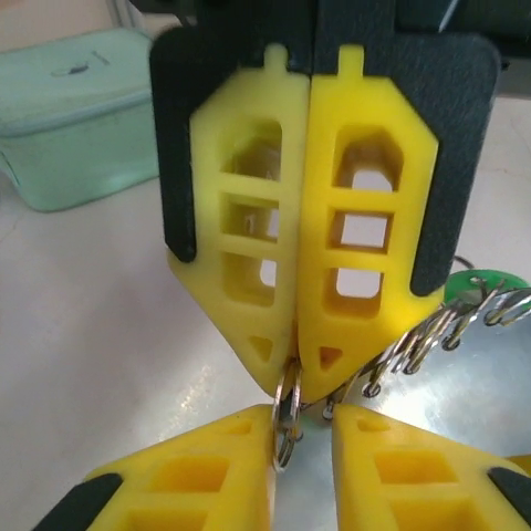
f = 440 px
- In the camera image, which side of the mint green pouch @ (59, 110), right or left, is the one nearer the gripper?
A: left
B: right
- B
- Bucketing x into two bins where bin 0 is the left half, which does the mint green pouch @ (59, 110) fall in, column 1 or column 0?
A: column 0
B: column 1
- A
